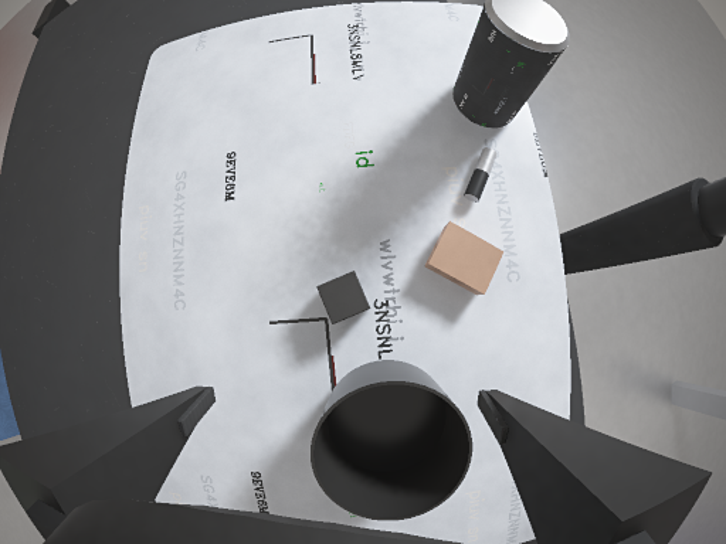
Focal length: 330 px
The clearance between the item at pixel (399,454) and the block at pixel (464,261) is 7 cm.
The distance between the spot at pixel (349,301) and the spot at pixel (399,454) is 14 cm.
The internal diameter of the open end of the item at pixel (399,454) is 10 cm.
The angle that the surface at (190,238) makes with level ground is 0 degrees.
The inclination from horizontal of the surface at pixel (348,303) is 0 degrees.
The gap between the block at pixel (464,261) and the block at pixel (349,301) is 5 cm.
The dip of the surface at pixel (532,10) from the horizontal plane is 0 degrees.
